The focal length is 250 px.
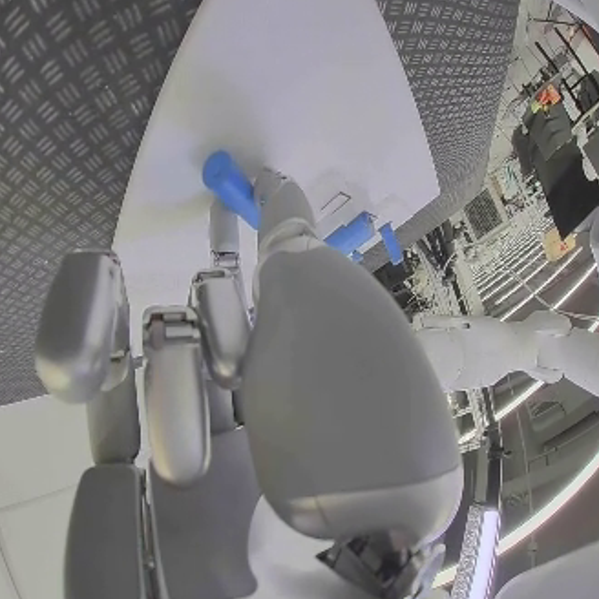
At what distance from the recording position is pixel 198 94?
66 mm

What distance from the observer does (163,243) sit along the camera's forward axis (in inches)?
4.95

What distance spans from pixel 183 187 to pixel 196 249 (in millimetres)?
53

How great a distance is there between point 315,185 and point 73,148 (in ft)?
0.43

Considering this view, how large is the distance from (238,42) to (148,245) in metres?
0.10

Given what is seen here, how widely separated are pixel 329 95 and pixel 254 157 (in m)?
0.04

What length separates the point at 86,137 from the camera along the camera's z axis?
0.184ft

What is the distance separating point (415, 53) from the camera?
0.299 ft

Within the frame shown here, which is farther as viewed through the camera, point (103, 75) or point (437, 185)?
point (437, 185)

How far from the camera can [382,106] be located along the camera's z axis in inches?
4.46

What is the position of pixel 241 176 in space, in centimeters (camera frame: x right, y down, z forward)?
(-2.5, -4.4, 10.1)

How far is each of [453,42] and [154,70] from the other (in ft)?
0.47

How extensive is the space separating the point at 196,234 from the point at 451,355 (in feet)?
1.37

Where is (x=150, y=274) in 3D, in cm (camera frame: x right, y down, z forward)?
(-10.0, -1.2, 14.6)

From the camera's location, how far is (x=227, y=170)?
0.303 feet

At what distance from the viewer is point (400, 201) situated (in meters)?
0.26

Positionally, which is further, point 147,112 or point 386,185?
point 386,185

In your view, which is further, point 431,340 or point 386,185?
point 431,340

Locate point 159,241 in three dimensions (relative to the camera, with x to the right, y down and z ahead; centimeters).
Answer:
(-7.8, -2.5, 12.2)

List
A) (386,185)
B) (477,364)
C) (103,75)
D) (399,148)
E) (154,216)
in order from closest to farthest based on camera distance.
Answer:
(103,75) < (154,216) < (399,148) < (386,185) < (477,364)

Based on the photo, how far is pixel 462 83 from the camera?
0.398ft

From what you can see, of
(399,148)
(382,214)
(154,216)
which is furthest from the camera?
(382,214)

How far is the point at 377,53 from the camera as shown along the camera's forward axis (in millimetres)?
82
